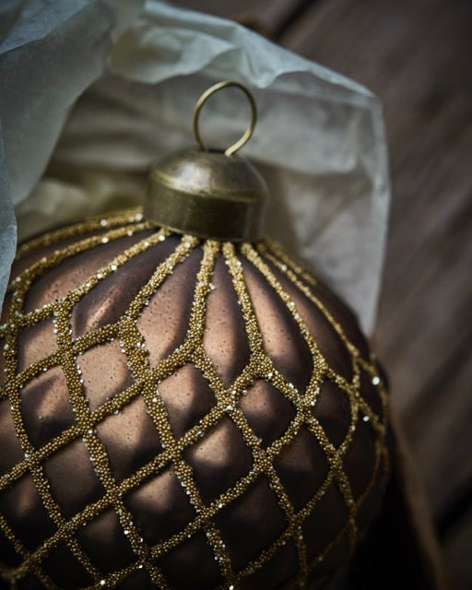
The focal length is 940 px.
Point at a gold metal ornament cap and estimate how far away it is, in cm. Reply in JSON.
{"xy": [210, 186], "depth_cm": 17.2}
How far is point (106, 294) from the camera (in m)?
0.164
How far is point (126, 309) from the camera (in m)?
0.162
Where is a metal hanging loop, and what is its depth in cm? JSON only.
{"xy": [206, 97], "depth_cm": 17.4}
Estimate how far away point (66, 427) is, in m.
0.156
